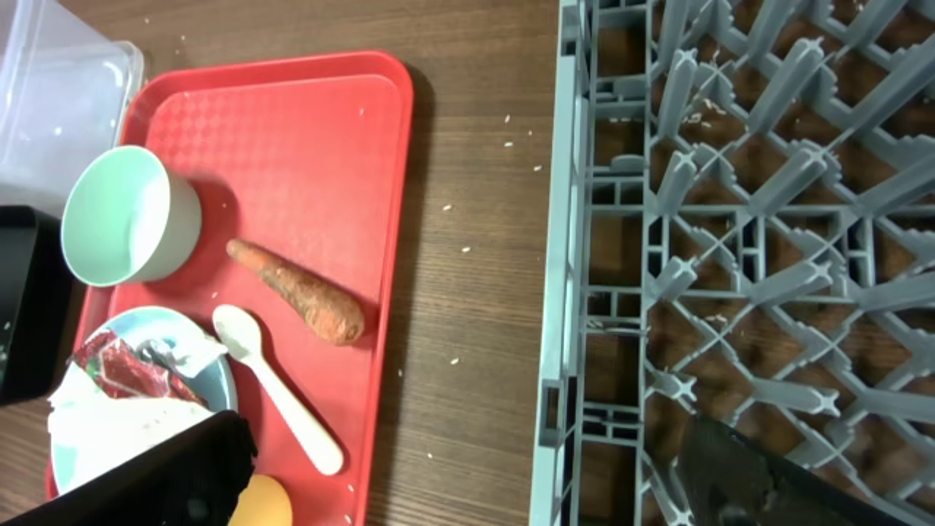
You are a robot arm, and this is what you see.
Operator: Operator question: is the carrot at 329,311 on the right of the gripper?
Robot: no
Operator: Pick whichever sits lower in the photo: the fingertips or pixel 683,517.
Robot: pixel 683,517
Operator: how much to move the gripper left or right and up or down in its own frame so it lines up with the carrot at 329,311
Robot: 3.6 inches to the left, 3.7 inches down
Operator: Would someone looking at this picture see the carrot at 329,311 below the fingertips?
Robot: no
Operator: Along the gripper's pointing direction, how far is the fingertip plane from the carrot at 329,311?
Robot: about 8.2 inches
